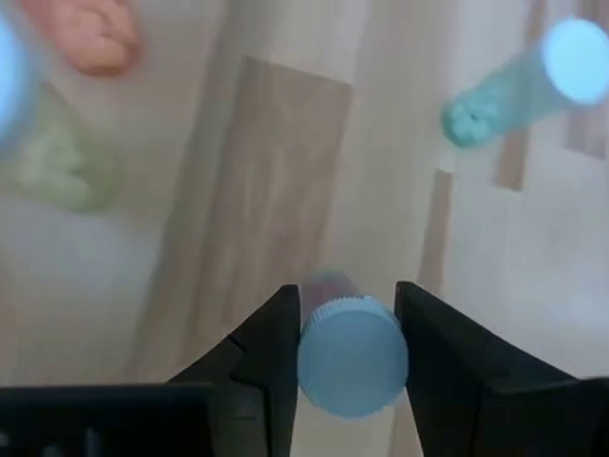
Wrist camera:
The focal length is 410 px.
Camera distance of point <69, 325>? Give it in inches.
5.7
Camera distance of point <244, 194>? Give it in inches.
6.4
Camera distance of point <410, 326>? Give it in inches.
3.6
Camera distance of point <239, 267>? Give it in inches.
6.3
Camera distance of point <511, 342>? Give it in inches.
7.2
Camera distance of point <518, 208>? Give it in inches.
7.3
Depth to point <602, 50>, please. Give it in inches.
4.9
